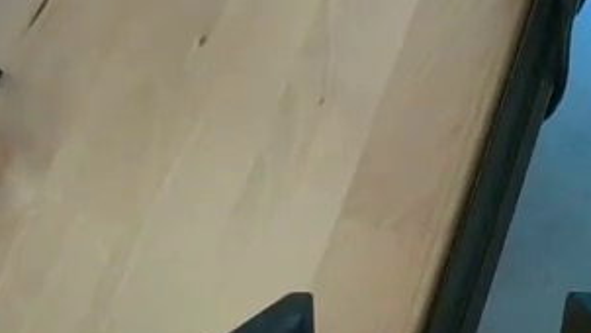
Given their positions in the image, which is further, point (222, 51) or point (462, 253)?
point (222, 51)

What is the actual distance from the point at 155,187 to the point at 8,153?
7.6cm

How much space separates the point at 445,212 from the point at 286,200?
0.247ft

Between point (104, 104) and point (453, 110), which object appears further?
point (104, 104)

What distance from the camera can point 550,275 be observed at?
40.64 inches

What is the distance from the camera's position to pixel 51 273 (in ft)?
1.017

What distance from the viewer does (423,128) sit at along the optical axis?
1.004ft

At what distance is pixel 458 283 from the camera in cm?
28.1

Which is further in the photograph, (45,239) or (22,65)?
(22,65)

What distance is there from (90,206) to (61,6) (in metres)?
0.109

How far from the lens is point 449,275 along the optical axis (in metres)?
0.282

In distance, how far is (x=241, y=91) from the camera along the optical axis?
0.324m

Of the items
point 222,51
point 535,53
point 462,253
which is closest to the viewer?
point 462,253

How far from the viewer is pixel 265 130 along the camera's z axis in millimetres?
316

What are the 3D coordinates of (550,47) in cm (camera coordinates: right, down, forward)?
(12.6, -5.9, 30.4)

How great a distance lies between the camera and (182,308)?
29.6 centimetres

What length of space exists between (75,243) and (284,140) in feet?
0.362

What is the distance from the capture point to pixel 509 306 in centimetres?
102.4

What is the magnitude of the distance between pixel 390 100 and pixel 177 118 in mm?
105

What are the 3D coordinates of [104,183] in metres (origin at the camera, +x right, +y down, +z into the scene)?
(-0.090, 0.009, 0.320)

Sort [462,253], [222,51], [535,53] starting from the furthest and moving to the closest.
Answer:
[222,51] → [535,53] → [462,253]

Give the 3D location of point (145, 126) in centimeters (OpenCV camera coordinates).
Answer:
(-7.2, -1.9, 32.5)

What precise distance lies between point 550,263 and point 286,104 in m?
0.868
